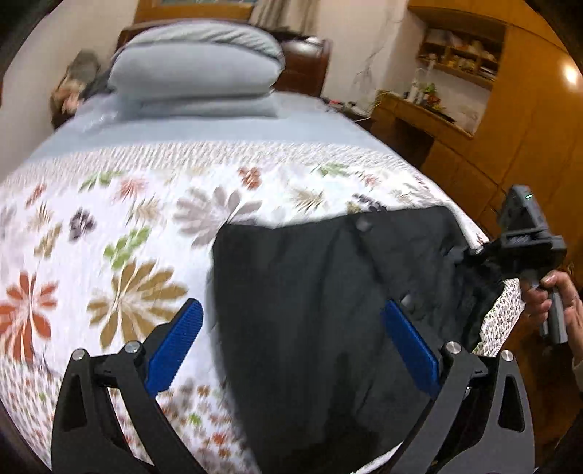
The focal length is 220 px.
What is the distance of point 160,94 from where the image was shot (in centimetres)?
62.1

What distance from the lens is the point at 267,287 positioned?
0.546 feet

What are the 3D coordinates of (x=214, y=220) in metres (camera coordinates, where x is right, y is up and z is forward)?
(-0.141, 0.035, 0.384)

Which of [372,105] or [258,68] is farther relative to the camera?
[372,105]

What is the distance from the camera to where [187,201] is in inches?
15.98

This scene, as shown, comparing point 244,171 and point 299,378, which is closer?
point 299,378

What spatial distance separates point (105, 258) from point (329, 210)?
427mm

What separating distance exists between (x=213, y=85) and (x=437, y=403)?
97.3cm

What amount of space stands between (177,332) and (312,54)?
2.182m

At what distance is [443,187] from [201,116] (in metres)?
1.805

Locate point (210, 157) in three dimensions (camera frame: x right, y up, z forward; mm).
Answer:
(-226, 227, 552)

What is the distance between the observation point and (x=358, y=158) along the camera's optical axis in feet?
2.382

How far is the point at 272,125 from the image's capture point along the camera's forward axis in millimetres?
826

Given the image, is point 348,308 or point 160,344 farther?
point 348,308

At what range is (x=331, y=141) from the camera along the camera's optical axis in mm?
825

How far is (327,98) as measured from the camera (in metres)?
1.837

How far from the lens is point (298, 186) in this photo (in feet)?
1.666
